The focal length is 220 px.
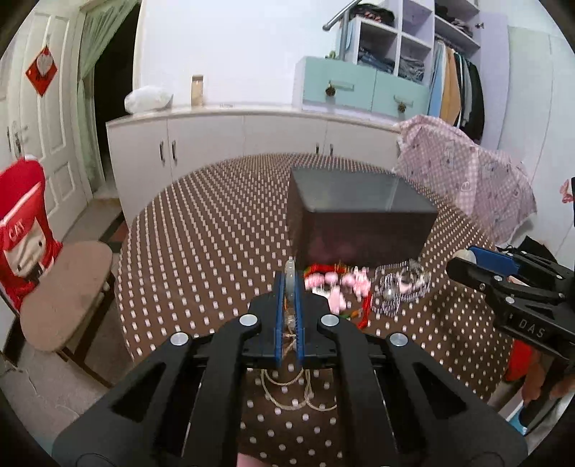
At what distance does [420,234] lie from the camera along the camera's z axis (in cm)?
19.6

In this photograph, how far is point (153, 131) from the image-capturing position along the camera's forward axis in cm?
85.9

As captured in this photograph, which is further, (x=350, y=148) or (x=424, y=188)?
(x=350, y=148)

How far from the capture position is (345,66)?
2.837 feet

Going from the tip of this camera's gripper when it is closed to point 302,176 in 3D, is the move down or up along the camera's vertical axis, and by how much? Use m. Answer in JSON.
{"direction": "up", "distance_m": 0.080}

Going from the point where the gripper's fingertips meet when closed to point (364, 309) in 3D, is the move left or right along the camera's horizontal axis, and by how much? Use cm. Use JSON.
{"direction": "right", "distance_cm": 6.3}

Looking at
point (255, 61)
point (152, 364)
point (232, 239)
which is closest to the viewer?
point (152, 364)

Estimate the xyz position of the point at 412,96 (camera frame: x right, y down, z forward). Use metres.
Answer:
(0.676, -0.692, 0.943)

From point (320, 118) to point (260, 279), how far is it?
91.8 centimetres

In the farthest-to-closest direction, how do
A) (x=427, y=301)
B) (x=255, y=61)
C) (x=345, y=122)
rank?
(x=255, y=61) → (x=345, y=122) → (x=427, y=301)

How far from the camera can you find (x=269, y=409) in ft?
0.32

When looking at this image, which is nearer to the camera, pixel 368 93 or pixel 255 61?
pixel 368 93

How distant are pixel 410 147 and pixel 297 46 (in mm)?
914

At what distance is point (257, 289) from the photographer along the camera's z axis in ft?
0.59

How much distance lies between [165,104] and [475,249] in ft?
5.05

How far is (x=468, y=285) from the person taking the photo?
0.394ft

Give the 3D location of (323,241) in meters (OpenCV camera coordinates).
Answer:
(0.029, 0.016, 0.182)

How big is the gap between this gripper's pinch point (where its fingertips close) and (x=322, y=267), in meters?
0.07

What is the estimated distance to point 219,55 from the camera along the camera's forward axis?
1.05 m

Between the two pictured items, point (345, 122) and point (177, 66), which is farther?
point (177, 66)

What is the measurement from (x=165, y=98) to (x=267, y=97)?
659 millimetres

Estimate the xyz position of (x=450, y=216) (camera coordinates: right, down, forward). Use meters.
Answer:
(0.294, -0.010, 0.328)

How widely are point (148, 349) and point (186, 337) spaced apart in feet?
0.32

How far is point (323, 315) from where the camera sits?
0.08m

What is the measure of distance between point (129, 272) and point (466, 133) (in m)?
1.60

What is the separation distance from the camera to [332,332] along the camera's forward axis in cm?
6.6

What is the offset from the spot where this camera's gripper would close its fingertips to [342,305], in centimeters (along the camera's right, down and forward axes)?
(4.1, 2.9, 2.9)
